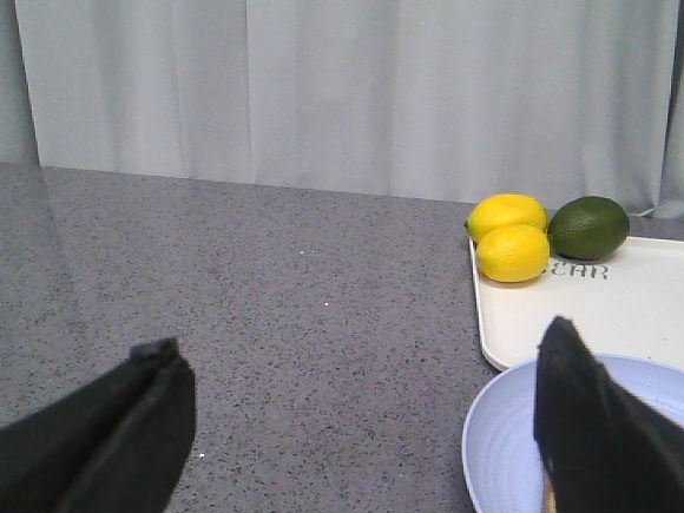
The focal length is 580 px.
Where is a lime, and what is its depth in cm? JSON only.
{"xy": [587, 229], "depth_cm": 59.2}
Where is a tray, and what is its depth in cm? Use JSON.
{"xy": [666, 301], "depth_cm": 56.1}
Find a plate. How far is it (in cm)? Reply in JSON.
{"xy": [499, 448], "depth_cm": 37.2}
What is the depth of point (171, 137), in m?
0.754
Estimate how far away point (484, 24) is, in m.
0.667
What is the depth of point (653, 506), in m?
0.075
